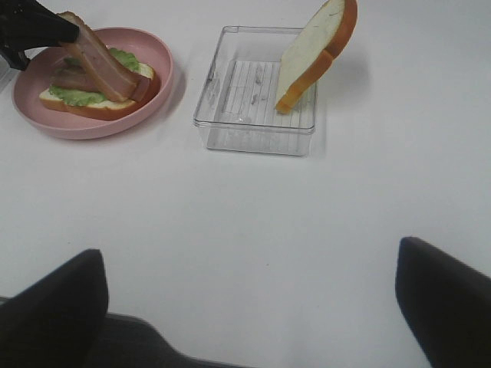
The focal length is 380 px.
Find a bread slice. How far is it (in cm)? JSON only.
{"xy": [321, 41], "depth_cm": 41.8}
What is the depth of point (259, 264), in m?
0.357
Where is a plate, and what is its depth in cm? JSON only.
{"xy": [150, 51], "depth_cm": 54.7}
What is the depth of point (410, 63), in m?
0.526
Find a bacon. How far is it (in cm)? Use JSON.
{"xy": [115, 80], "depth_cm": 47.1}
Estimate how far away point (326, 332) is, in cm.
31.8
